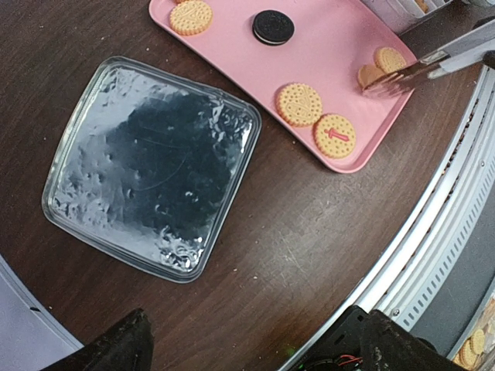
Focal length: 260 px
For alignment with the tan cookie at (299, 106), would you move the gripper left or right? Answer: The tan cookie at (299, 106)? right.
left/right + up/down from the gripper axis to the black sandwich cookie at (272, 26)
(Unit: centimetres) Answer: It's 1.6 cm right and 15.2 cm up.
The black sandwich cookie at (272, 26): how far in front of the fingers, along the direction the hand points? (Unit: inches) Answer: Roughly 9.3 in ahead of the tips.
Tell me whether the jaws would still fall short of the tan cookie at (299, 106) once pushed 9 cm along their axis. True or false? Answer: True.
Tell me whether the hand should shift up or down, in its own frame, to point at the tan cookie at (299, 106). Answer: It's up.
